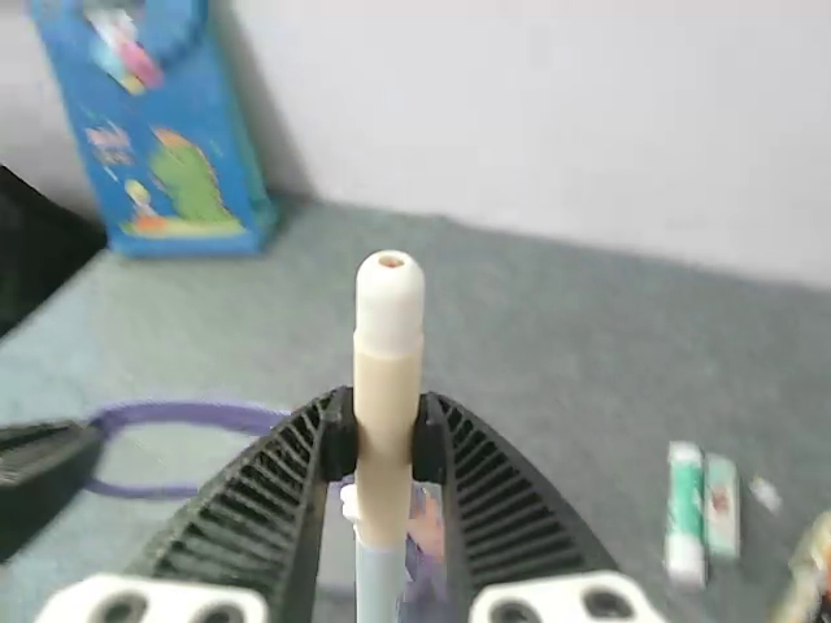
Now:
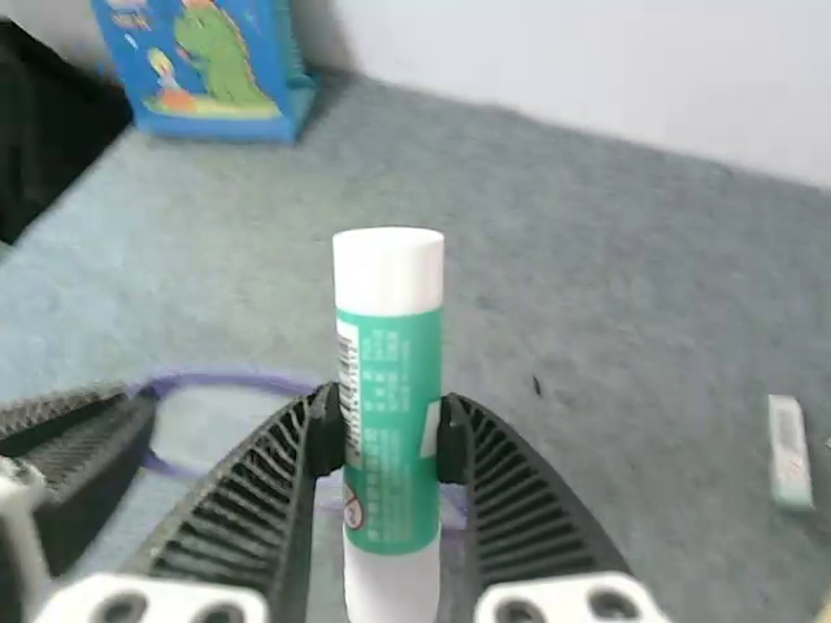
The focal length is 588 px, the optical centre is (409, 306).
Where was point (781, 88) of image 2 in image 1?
[667, 188]
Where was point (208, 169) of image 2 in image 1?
[177, 281]
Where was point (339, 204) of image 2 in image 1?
[297, 305]
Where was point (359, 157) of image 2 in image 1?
[316, 265]
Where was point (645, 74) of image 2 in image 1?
[556, 183]
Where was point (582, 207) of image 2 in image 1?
[514, 295]
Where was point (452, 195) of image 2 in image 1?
hidden
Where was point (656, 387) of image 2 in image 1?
[587, 447]
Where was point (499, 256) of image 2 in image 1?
[442, 341]
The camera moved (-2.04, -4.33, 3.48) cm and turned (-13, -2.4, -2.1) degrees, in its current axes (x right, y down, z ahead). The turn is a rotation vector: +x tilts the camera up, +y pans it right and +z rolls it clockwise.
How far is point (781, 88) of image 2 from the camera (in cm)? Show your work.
Match in image 1: (667, 188)
Lens distortion: small
Without the rotation = (667, 188) rotated by (13, 2.4, 2.1) degrees = (725, 47)
Disparity in x = 725 − 781 = -56 px
Pixels from centre = 725 − 409 = 316 px
Depth = (focal length × move right − pixels from centre × move ahead) / disparity = (588 × (-2.04) − 316 × 3.48) / (-56) = (-1199.52 − 1099.68) / (-56) = -2299.2 / (-56) = 41.1 cm
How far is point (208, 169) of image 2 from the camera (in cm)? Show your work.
Match in image 1: (177, 281)
Lens distortion: small
Without the rotation = (177, 281) rotated by (13, 2.4, 2.1) degrees = (201, 137)
Disparity in y = 137 − 169 = -32 px
Pixels from centre = 137 − 306 = -169 px
Depth = (focal length × move down − pixels from centre × move ahead) / disparity = (588 × (-4.33) − (-169) × 3.48) / (-32) = (-2546.04 − (-588.12)) / (-32) = -1957.92 / (-32) = 61.2 cm
